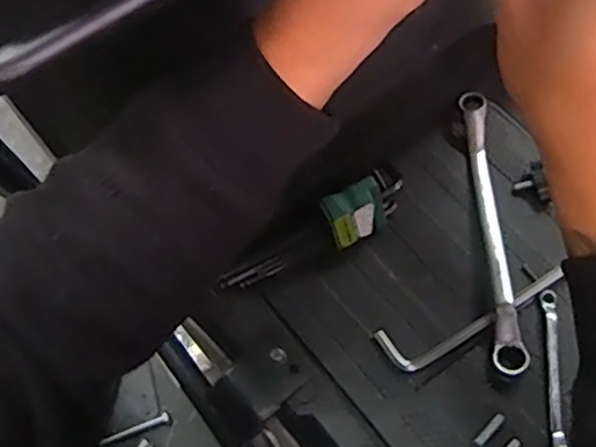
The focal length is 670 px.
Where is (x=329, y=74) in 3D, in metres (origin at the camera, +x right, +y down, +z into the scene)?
(0.014, -0.067, 0.305)

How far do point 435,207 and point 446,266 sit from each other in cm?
5.6

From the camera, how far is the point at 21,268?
1.073ft

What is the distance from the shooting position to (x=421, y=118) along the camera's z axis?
2.001 ft

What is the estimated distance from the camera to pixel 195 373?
1.884ft

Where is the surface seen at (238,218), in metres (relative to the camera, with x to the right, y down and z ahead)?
(-0.030, -0.003, 0.344)

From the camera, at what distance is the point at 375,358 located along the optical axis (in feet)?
1.782

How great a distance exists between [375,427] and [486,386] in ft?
0.304

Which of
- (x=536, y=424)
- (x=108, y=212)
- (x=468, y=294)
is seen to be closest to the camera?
(x=108, y=212)

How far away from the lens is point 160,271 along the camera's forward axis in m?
0.333

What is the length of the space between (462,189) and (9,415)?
1.379 ft

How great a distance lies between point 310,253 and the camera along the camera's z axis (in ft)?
1.890

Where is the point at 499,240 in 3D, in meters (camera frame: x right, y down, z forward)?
(0.168, 0.014, 0.561)

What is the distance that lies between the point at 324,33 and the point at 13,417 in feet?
0.737

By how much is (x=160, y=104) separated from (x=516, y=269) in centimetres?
36.2

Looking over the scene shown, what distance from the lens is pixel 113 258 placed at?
0.331 meters

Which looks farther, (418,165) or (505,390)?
(418,165)

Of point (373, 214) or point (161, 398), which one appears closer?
point (373, 214)

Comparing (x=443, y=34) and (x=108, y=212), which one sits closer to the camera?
(x=108, y=212)

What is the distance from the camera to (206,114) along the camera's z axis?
30.9 cm

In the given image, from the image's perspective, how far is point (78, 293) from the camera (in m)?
0.330

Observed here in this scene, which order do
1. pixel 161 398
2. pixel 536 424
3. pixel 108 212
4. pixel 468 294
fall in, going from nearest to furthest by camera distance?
pixel 108 212 < pixel 536 424 < pixel 468 294 < pixel 161 398

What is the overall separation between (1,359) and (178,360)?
273 mm
